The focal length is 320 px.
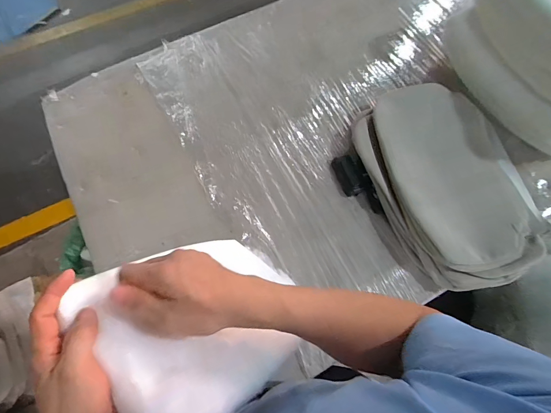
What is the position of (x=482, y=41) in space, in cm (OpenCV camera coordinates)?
(51.5, -41.1, 80.7)

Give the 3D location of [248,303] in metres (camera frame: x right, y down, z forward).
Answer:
(-0.028, 0.100, 0.334)

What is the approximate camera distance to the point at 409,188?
0.727 m

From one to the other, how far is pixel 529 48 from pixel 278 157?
0.574 metres

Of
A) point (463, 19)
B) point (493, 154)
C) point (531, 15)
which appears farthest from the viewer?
point (463, 19)

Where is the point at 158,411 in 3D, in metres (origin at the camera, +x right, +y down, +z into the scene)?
(-0.103, 0.180, 0.285)

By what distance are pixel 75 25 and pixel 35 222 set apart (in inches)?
54.32

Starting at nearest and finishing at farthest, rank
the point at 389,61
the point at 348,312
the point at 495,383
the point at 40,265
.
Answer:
the point at 495,383 → the point at 348,312 → the point at 389,61 → the point at 40,265

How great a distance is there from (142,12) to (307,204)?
213.8 cm

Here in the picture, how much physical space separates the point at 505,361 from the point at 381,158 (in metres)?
0.572

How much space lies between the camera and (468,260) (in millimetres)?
677

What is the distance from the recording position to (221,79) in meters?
0.946

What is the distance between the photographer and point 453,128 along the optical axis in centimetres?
81.8

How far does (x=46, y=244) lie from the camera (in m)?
1.550

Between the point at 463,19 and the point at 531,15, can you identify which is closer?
the point at 531,15

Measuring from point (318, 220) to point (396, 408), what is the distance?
1.797ft

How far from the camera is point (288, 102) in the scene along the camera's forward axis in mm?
919

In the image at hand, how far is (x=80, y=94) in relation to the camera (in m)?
0.942

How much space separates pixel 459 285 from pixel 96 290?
675 millimetres

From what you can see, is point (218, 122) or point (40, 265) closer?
point (218, 122)

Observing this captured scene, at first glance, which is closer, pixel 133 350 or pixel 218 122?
pixel 133 350

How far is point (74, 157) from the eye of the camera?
0.832m

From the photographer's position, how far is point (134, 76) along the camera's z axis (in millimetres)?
962
